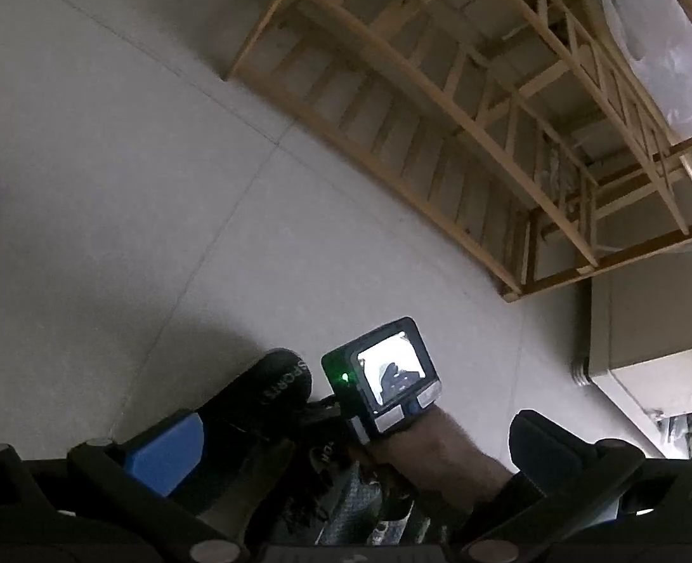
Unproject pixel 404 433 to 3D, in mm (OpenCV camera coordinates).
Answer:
(44, 114, 342)

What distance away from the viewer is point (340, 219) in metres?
0.747

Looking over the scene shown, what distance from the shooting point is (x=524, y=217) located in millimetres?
1009

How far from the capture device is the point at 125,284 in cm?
52.3

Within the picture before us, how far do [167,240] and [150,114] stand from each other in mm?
197

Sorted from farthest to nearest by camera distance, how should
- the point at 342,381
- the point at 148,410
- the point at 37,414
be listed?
the point at 148,410
the point at 37,414
the point at 342,381

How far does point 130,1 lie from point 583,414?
1.264 meters

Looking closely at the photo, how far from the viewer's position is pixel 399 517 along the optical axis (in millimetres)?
567

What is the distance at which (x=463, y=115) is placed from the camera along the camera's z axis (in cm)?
63.6

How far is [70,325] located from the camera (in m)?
0.469

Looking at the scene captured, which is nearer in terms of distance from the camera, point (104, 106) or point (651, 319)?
point (104, 106)

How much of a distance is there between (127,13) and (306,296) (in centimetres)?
55.6

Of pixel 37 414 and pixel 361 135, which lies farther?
pixel 361 135

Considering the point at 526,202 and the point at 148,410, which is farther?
the point at 526,202

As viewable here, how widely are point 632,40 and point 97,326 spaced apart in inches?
36.87

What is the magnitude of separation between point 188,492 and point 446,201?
67.2cm

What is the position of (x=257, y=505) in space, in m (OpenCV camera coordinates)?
(-0.106, 0.263, 0.512)

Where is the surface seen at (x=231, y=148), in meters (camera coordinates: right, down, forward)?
(-0.169, -0.197, 0.669)

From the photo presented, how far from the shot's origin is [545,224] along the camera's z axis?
3.611 ft

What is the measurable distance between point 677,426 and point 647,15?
104.9 cm

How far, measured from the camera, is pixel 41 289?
460 millimetres

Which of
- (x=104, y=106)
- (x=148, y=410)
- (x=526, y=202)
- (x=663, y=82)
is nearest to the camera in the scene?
(x=148, y=410)

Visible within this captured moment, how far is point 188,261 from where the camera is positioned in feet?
1.899
